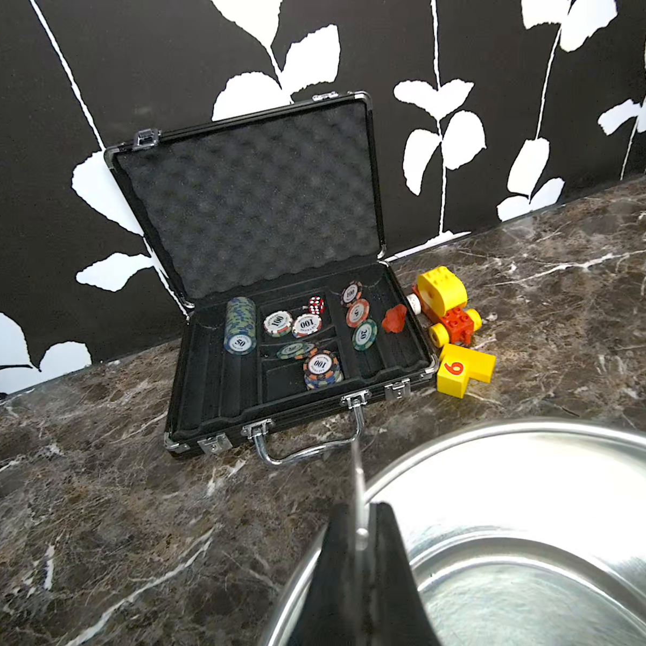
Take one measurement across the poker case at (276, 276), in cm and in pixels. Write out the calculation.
Real size ≈ 32.2 cm
Opposite edges: (243, 115), (306, 422)
Size in the image = √((306 - 243)² + (422 - 115)²) = 313 px
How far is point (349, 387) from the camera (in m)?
0.38
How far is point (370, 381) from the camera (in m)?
0.38
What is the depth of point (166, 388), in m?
0.47
